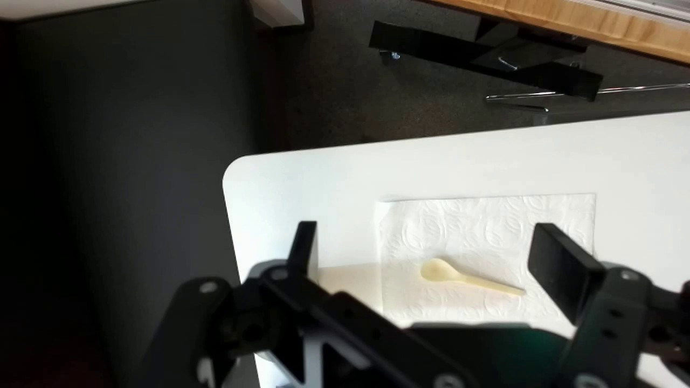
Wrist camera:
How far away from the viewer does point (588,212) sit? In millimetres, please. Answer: I'd say 507 millimetres.
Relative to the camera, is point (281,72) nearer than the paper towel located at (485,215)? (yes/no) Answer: No.
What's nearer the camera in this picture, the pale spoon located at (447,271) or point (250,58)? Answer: The closer one is the pale spoon located at (447,271).
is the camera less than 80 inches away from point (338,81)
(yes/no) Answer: Yes.
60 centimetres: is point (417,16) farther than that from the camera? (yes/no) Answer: Yes.
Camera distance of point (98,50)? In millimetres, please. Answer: 851 millimetres.
